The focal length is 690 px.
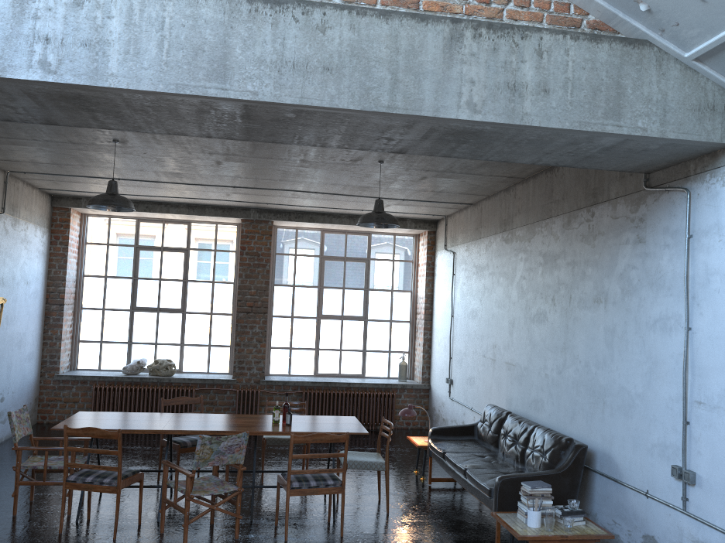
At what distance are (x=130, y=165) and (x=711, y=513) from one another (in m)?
7.48

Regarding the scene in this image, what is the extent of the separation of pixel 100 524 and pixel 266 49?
4897 mm

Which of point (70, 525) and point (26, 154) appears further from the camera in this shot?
point (26, 154)

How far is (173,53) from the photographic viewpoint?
4.15m

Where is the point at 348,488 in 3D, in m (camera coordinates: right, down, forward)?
(-0.16, 2.63, 8.33)

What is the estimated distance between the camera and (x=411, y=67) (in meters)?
4.37

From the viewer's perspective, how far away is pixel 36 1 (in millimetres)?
4050

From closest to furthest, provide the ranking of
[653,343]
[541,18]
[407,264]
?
[541,18] → [653,343] → [407,264]

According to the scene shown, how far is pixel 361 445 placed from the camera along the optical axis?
1100 cm

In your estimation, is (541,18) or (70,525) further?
(70,525)

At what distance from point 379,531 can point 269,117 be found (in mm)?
4262

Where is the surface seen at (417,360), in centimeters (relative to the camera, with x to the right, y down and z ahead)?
(106, 170, 1318)

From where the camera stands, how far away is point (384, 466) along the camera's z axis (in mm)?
7380

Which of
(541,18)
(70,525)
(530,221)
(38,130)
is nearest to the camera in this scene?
(541,18)

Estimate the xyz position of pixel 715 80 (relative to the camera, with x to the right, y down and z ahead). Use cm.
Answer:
(242, -131, 466)

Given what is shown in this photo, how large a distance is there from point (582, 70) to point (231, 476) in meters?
6.48

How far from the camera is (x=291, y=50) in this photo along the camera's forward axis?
426 centimetres

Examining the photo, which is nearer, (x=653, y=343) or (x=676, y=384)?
(x=676, y=384)

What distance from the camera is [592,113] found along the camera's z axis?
178 inches

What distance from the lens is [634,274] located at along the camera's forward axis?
5.91m

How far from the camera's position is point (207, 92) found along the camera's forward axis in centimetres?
417

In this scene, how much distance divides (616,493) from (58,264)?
9.76 meters

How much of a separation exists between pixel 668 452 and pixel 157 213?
9.50m
